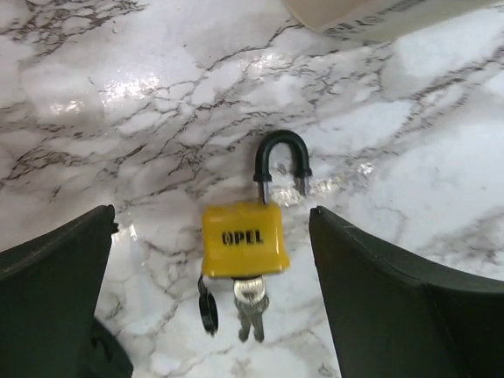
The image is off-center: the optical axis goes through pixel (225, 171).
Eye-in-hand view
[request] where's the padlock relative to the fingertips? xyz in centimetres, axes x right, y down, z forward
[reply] (1.5, 1.4, 3.4)
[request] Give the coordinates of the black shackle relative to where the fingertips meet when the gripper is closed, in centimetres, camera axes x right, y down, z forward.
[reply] (3.8, -3.8, 4.2)
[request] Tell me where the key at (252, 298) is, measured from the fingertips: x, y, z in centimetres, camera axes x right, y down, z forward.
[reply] (2.2, 5.7, 5.5)
